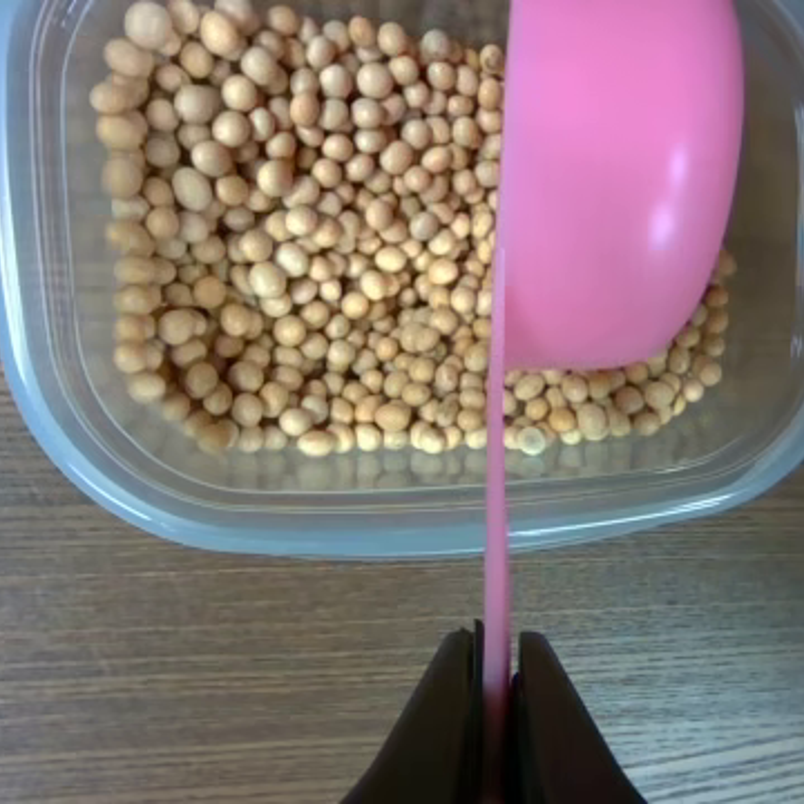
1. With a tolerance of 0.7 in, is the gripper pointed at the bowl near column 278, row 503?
No.
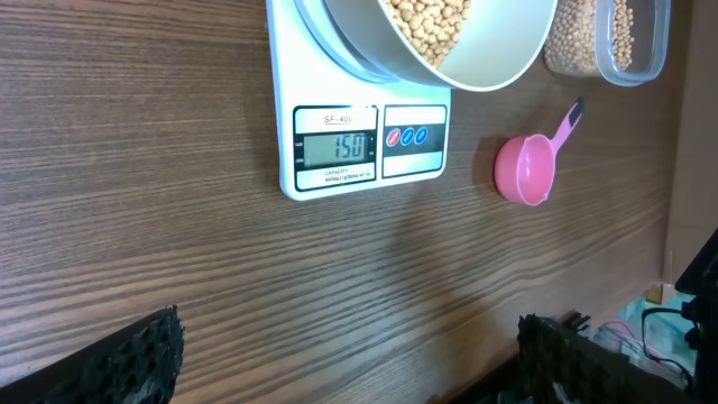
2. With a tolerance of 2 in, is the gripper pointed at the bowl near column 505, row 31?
No.
